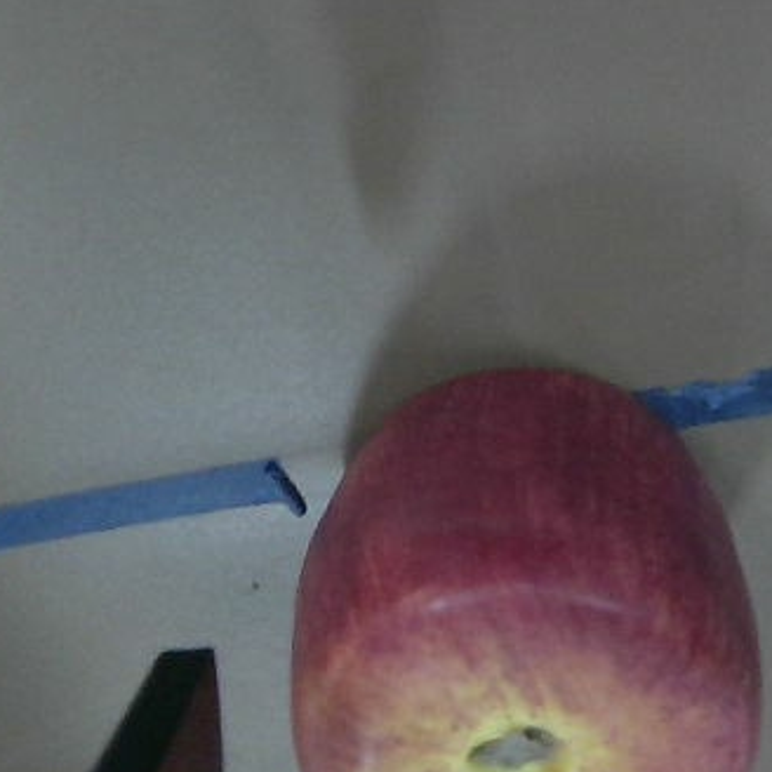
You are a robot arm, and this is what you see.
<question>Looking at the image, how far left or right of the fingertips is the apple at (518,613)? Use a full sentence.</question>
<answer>For the fingers to line up with the apple at (518,613), the hand should shift 4 mm to the left.</answer>
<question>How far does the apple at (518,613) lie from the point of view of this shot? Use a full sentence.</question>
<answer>The camera sees the apple at (518,613) at a depth of 147 mm.</answer>
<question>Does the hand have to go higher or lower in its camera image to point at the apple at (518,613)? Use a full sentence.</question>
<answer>The gripper, to aim squarely at the apple at (518,613), must move in the image up.</answer>
